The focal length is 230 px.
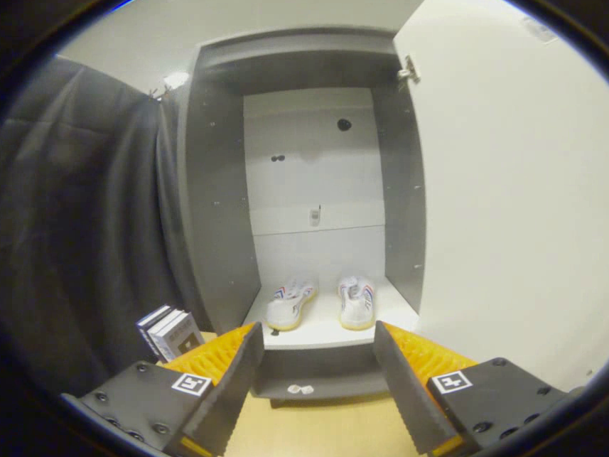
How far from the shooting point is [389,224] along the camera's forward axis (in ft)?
1.759

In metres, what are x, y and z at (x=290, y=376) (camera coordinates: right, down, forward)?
(-0.042, 0.401, 0.448)

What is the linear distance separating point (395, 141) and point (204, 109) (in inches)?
14.73

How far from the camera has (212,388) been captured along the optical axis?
65 mm

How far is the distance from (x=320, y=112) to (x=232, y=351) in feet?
2.034

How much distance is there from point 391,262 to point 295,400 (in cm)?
50.8

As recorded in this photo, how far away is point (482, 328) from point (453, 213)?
17.1cm

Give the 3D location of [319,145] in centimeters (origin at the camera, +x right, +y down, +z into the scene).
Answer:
(3.5, -24.6, 56.4)

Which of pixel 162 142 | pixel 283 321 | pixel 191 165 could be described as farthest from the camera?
pixel 162 142

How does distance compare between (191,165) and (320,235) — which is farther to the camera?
(320,235)

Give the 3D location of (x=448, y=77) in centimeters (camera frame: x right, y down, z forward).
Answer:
(17.4, -22.3, 19.0)

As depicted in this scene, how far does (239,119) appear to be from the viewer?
20.17 inches

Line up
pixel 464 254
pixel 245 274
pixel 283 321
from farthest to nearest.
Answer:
pixel 245 274 > pixel 283 321 > pixel 464 254

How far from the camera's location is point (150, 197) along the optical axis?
83.0 centimetres

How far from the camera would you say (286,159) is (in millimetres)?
573

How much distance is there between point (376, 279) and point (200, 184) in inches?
19.64

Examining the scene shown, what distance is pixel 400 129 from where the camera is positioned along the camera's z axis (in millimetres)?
384

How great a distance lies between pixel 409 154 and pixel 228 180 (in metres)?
0.355

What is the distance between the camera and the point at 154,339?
45.6 cm

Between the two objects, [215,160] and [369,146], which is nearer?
[215,160]

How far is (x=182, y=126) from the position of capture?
10.77 inches

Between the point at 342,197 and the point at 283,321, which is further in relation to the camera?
the point at 342,197

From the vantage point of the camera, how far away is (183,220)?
301 mm
